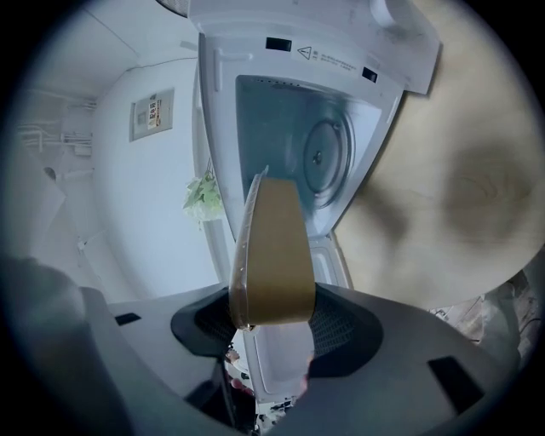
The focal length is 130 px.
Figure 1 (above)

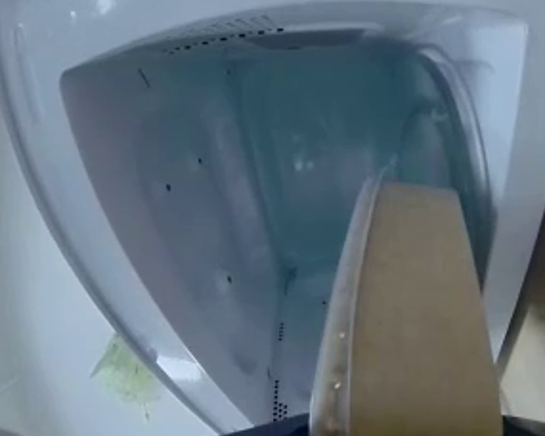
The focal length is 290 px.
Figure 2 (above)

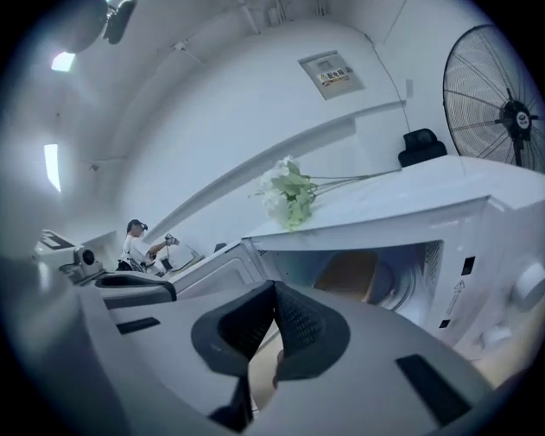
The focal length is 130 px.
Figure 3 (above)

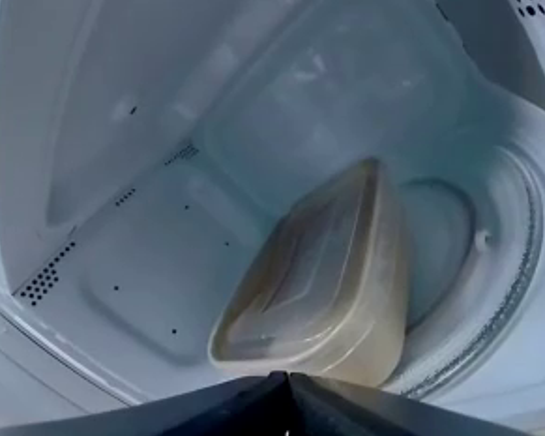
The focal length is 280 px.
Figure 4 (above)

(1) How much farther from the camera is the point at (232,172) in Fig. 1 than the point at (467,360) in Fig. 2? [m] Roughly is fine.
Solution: 0.09 metres
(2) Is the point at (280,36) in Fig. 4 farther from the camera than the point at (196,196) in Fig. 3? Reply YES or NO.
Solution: NO
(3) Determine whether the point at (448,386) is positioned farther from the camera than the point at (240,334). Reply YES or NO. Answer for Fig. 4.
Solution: NO
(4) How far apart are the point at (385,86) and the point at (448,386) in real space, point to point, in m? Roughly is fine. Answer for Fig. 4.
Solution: 0.26 metres
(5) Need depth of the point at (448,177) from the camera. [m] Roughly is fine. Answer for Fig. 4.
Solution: 0.20 metres
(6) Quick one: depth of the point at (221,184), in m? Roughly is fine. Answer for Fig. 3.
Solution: 1.43 metres
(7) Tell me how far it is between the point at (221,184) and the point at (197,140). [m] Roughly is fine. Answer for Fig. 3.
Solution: 0.61 metres
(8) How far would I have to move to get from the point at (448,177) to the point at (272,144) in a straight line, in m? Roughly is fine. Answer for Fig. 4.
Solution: 0.21 metres
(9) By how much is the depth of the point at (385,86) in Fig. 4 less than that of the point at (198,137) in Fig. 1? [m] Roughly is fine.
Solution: 0.76 metres
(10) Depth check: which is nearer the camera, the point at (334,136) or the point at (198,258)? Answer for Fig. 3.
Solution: the point at (334,136)
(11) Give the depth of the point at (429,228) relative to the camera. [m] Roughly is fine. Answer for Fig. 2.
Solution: 0.10 metres
